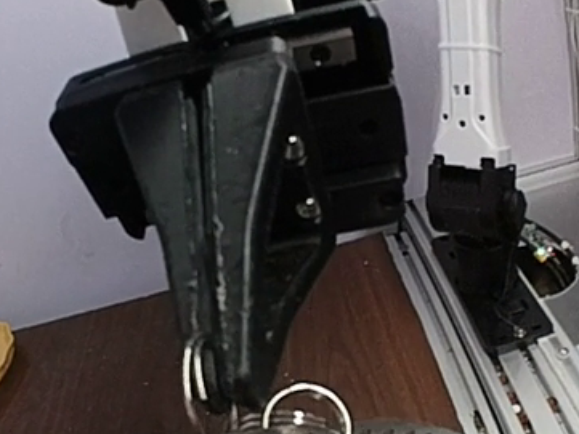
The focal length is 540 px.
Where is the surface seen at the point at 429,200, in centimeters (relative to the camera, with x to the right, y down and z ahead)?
(12.6, -1.5, 47.8)

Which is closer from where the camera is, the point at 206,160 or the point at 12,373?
the point at 206,160

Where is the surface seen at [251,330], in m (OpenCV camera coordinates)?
(-0.007, 0.021, 0.100)

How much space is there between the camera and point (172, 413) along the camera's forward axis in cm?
50.3

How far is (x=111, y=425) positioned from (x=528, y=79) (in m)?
0.658

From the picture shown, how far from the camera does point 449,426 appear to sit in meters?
0.408

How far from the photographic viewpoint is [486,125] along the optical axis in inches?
17.08

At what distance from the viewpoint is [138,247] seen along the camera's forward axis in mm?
743

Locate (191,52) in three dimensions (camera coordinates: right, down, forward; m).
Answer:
(-0.026, -0.045, 0.141)

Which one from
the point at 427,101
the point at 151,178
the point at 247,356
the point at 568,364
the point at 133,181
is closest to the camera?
the point at 247,356

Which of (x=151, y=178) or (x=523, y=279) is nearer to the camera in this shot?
(x=151, y=178)

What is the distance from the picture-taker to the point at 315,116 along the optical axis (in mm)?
151

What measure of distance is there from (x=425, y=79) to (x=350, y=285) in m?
0.278

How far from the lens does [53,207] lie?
705 millimetres

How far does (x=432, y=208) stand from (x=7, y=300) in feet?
2.169

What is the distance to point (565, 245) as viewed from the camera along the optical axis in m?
0.544

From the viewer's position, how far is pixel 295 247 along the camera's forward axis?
0.147 meters

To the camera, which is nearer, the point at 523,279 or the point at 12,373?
the point at 523,279

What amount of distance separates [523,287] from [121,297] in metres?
0.563

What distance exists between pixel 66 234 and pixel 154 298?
0.542ft

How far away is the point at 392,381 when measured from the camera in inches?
18.52

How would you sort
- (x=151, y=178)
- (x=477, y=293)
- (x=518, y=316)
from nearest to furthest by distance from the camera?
(x=151, y=178) → (x=518, y=316) → (x=477, y=293)

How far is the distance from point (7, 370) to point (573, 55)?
0.869m
